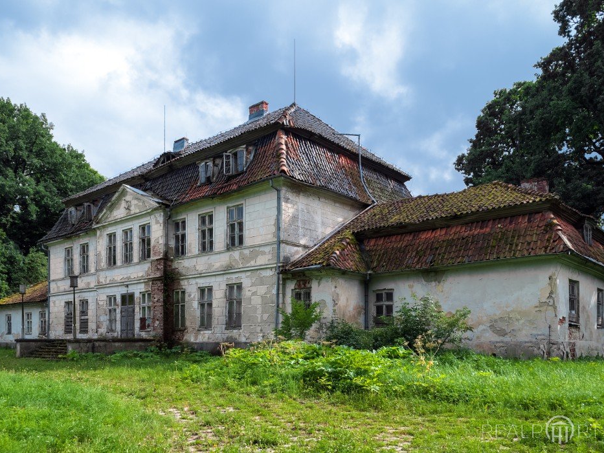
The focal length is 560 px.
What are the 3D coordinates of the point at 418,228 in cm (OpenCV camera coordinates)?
(363, 7, 1735)

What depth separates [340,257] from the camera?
17132 millimetres

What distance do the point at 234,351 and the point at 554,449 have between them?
8.09 m

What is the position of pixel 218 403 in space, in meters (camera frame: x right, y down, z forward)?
(-1.39, 2.95, 9.29)

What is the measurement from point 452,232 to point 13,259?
107 feet

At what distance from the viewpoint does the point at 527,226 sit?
15.1 m

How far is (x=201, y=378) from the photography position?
11743 mm

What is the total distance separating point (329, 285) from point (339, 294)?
1.35 feet

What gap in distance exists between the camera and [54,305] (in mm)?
30071

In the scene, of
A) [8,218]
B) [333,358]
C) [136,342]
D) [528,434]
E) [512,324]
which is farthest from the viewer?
[8,218]

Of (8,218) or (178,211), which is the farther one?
(8,218)

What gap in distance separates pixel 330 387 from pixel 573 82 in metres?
18.4

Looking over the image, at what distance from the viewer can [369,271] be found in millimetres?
17562

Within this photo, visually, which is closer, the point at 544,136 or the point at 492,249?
the point at 492,249

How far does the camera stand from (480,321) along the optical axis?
15307 mm

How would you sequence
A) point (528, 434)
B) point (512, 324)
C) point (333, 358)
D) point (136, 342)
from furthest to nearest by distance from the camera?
point (136, 342) > point (512, 324) > point (333, 358) > point (528, 434)

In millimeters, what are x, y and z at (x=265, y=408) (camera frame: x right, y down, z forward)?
(-573, 2835, 8684)

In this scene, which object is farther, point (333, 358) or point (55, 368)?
point (55, 368)

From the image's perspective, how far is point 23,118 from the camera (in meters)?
40.2

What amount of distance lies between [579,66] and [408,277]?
13.3 meters

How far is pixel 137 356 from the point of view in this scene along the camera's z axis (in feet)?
63.8

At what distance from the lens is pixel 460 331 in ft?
47.5

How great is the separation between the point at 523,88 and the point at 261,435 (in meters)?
24.9
